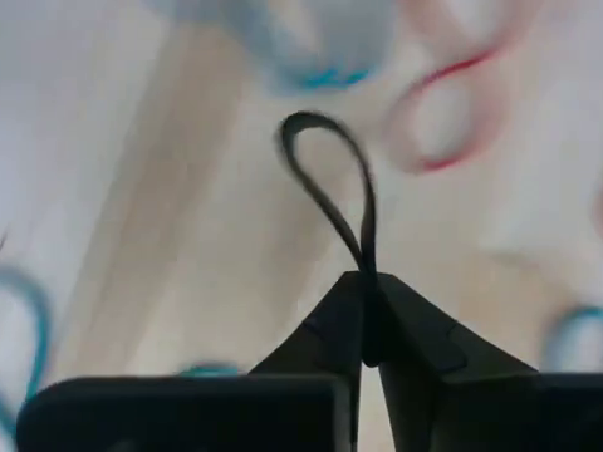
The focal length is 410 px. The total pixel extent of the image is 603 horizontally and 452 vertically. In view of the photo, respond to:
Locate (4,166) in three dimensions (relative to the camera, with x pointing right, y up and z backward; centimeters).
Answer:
(-9.7, 2.0, -14.2)

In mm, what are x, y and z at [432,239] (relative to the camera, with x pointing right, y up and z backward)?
(45, -5, -136)

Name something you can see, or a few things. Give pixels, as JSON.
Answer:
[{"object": "dark band", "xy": [333, 188]}]

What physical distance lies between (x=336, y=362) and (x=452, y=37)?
0.121 metres

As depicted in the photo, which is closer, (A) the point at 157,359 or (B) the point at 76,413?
(B) the point at 76,413

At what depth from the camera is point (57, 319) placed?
143mm

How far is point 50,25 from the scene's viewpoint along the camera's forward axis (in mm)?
140

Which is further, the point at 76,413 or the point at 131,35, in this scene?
the point at 131,35

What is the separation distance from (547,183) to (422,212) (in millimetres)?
45

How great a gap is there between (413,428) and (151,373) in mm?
102

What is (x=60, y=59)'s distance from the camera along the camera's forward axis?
0.459 ft

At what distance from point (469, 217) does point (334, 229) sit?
0.046 m

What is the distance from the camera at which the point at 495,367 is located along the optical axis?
0.058 meters

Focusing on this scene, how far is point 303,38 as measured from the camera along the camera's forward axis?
136mm

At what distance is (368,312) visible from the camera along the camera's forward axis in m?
0.088

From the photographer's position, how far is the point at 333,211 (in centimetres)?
13.8

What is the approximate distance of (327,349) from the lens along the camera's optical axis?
0.065m
